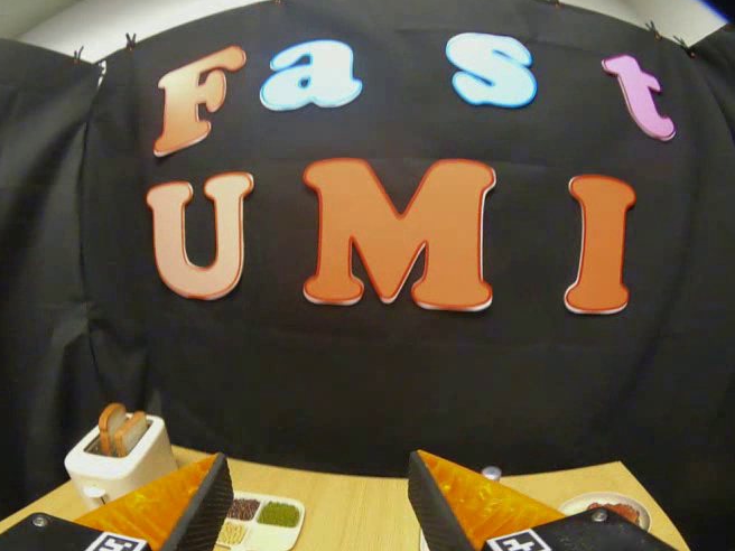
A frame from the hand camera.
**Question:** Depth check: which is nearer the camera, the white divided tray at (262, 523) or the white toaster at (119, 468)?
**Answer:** the white toaster

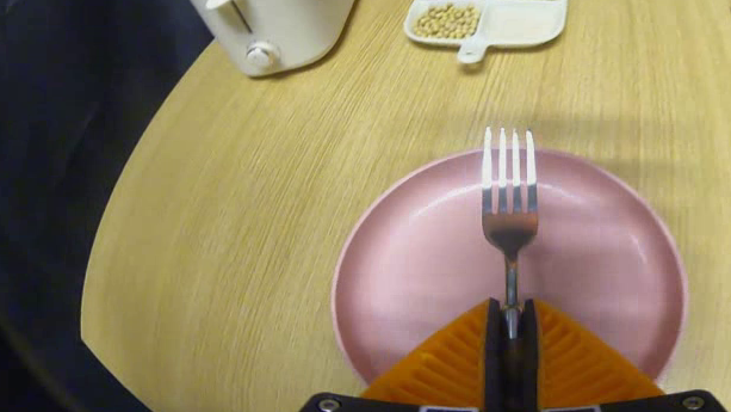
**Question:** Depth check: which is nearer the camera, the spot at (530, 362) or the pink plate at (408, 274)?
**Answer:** the spot at (530, 362)

